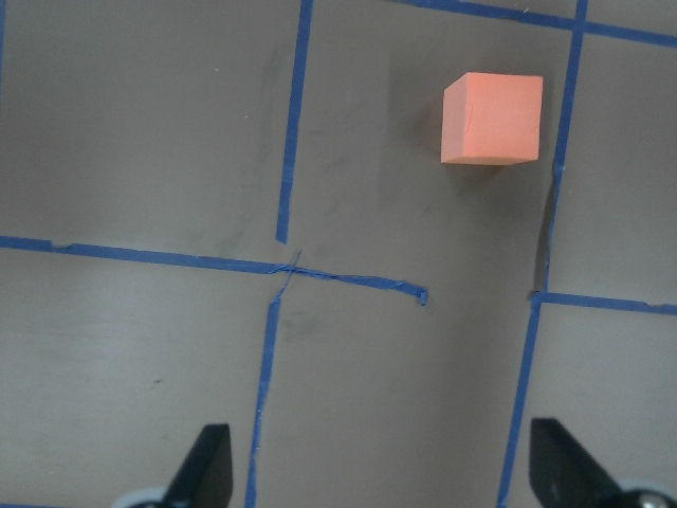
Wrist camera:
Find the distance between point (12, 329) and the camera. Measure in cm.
41.9
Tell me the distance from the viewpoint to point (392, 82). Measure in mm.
420
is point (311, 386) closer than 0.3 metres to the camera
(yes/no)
no
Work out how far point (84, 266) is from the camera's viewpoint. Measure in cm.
41.7
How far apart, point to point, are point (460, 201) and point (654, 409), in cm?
28.2
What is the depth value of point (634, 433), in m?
0.477
